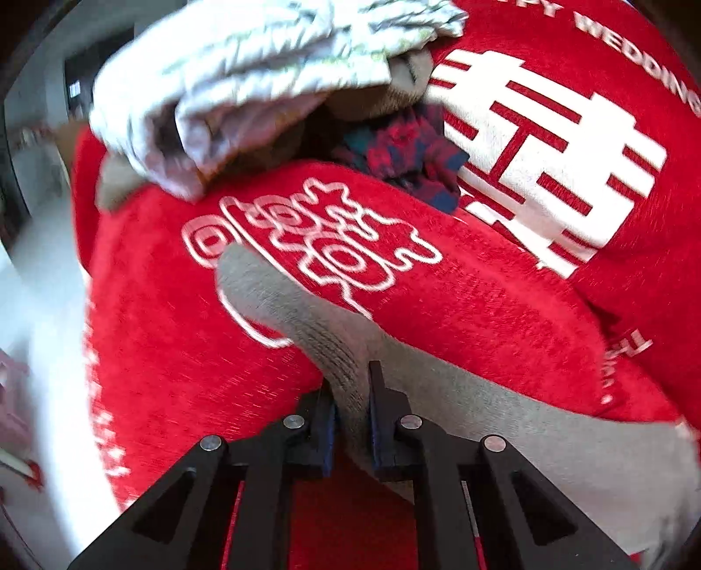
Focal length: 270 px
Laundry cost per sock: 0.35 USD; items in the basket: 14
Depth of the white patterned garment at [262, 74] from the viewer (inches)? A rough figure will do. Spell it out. six inches
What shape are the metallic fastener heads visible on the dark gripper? Round, like small discs.
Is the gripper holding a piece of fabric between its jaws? Yes, the gripper's jaws are closed around a piece of fabric.
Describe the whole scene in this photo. A black two-jaw gripper is pinching a long grey knitted item over a bright red surface decorated with white designs. A pile of folded fabrics, including a pale patterned one and a plaid one, lies at the top. Part of a bright room with a pale floor shows on the left.
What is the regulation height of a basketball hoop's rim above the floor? 10 feet (about 3.05 metres).
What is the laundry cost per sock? The laundry cost per sock is 0.35 USD.
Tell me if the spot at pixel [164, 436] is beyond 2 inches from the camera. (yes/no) yes
